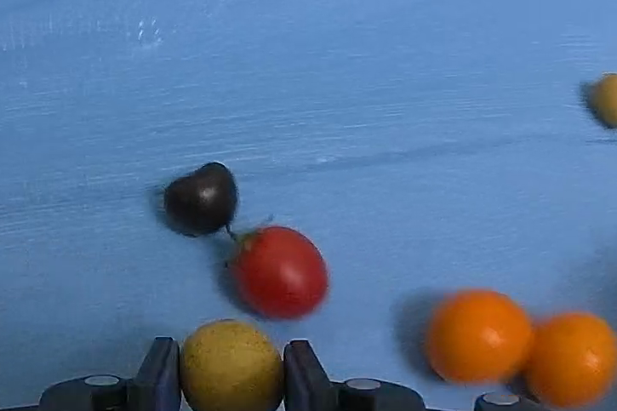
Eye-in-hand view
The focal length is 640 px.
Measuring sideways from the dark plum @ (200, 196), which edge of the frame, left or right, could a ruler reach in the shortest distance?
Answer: left
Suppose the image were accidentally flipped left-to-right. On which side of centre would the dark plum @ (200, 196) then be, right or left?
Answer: right
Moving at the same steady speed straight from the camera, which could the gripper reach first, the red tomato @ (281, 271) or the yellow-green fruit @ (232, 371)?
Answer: the yellow-green fruit
